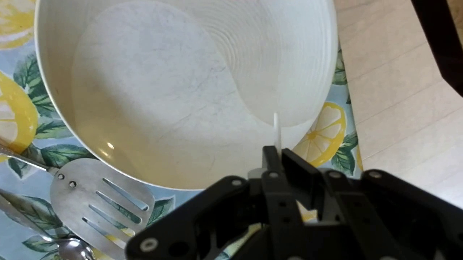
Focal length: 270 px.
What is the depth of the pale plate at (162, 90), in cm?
20.9
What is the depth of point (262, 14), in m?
0.217
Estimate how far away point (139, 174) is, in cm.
22.1
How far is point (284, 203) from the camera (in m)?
0.101
